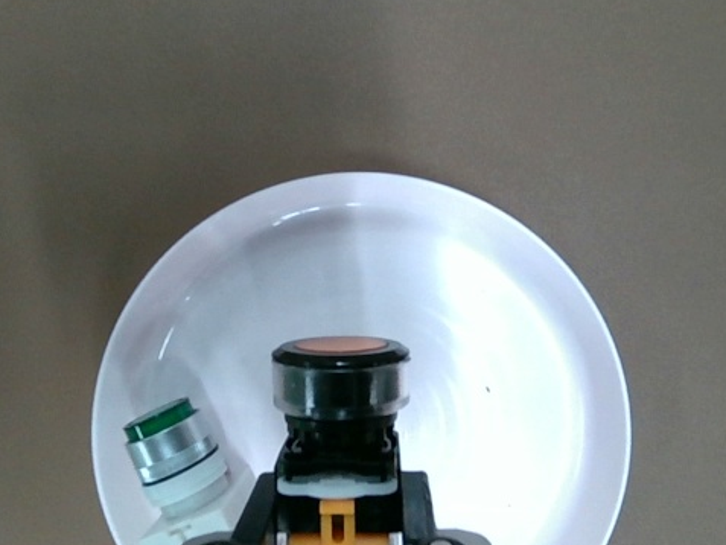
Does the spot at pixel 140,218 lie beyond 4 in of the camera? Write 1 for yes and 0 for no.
1

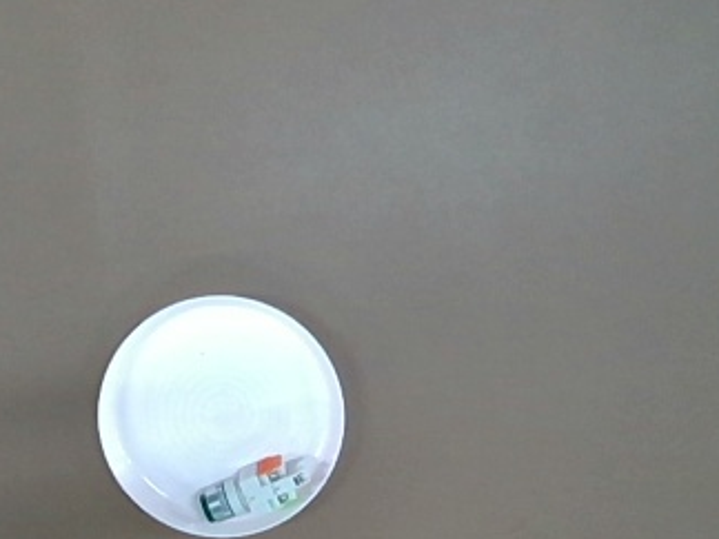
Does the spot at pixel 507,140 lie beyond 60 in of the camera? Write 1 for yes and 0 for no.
0

